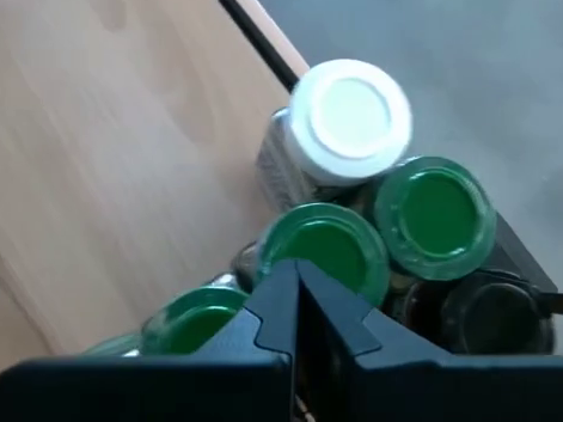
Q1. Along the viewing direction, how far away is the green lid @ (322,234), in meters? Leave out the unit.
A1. 0.128

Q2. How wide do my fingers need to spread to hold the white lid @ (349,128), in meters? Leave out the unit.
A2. 0.045

